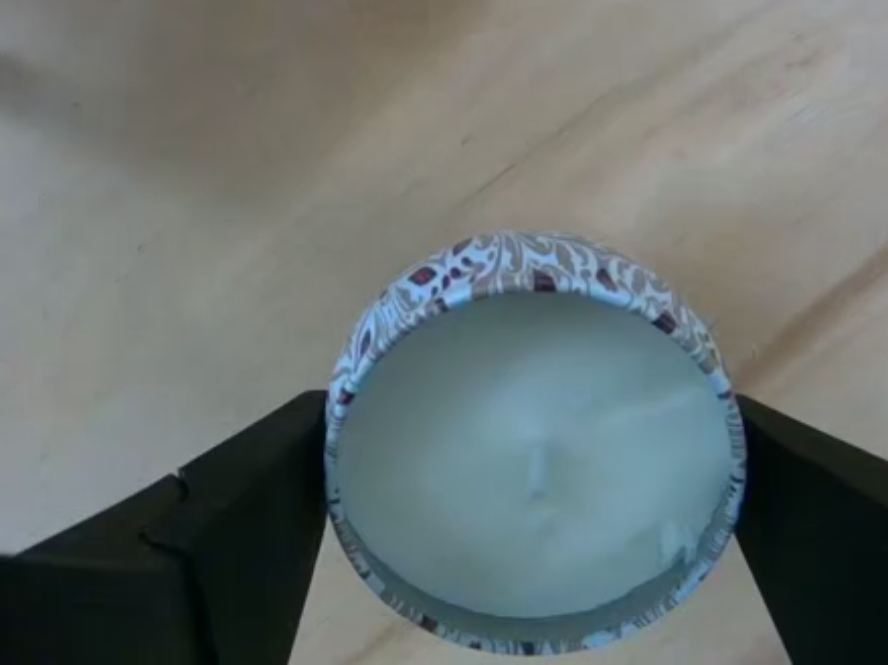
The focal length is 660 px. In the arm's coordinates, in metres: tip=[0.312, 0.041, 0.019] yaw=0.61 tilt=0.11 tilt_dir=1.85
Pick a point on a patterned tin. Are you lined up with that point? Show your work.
Patterned tin: pixel (535, 473)
Where the gripper would land: (527, 421)
Gap right in the picture ≈ -0.001 m
Gap up in the picture ≈ 0.002 m
Picture right, in the arm's axes = (cos(yaw), sin(yaw)) = (cos(0.61), sin(0.61)) = (0.820, 0.573)
Picture up, in the arm's axes = (-sin(yaw), cos(yaw)) = (-0.573, 0.820)
Move = gap right × picture right + gap up × picture up = -0.001 × (0.820, 0.573) + 0.002 × (-0.573, 0.820) = (-0.002, 0.001) m
Goal = tip + move = (0.312, 0.041) + (-0.002, 0.001) = (0.310, 0.042) m
Length of the move = √((-0.002)² + 0.001²) = 0.002 m
Lined up (within 0.02 m)? 0.002 < 0.02, so yes
